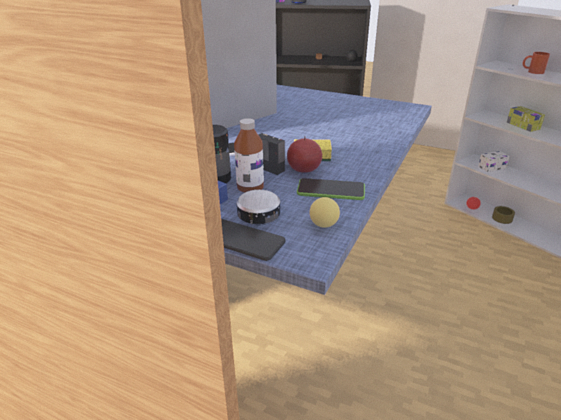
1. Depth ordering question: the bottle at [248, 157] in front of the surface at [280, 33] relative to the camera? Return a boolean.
True
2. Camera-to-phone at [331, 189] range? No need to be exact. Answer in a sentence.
Measured from the camera, the phone at [331, 189] is 96 centimeters away.
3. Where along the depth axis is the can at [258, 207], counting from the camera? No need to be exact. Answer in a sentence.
The distance between the lens and the can at [258, 207] is 85 centimeters.
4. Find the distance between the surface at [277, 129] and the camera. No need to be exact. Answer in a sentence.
The distance between the camera and the surface at [277, 129] comes out to 128 centimeters.
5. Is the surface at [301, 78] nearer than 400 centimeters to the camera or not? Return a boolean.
True
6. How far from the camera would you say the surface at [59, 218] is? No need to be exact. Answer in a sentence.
The distance from the camera to the surface at [59, 218] is 41 centimeters.
